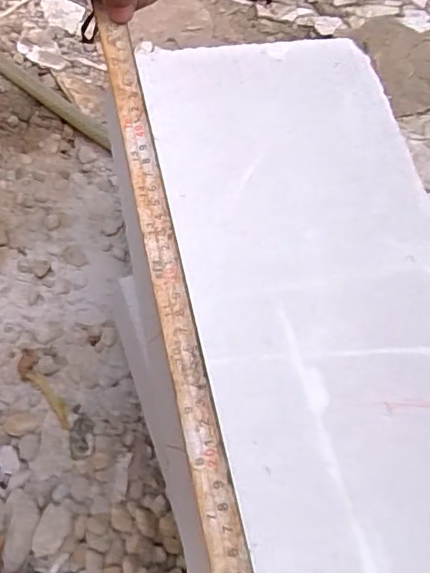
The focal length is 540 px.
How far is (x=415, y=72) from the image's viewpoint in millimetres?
763

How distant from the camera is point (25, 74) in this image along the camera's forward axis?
597 mm

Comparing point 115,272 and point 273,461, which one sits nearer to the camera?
point 273,461

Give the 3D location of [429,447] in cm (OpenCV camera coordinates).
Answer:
(11.4, 8.3, 35.4)

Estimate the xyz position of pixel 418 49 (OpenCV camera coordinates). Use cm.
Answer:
(28.6, -34.2, 78.1)

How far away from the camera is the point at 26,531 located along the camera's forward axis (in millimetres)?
459

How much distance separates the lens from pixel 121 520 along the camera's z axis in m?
0.484

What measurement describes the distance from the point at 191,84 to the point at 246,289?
5.89 inches

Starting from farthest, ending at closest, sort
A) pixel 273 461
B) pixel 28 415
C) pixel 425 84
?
pixel 425 84 → pixel 28 415 → pixel 273 461

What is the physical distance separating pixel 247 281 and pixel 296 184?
7.7 cm

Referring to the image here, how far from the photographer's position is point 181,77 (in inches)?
14.48

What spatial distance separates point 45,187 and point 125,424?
0.833 feet

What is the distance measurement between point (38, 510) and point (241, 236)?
11.60 inches

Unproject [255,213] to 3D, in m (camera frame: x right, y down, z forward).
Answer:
(0.025, -0.050, 0.360)

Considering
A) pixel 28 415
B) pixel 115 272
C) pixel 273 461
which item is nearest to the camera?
pixel 273 461

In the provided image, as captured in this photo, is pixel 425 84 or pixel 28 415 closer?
pixel 28 415

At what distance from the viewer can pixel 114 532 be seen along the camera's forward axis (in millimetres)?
480

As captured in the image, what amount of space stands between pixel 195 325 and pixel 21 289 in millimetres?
257

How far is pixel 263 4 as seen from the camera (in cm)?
76.2

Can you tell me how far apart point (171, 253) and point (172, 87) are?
123 millimetres

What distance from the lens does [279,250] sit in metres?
0.359

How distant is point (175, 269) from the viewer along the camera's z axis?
13.20 inches
